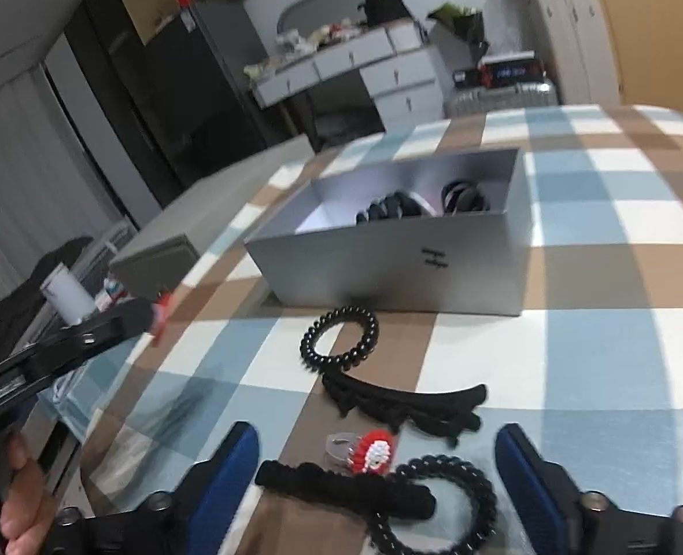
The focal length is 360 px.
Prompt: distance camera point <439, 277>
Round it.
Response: 7 inches

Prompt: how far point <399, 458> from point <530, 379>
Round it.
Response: 3 inches

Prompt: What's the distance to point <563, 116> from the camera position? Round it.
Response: 16 inches

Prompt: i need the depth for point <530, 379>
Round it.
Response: 6 inches

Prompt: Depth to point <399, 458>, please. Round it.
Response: 6 inches

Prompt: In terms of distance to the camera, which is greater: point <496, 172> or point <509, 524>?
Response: point <496, 172>

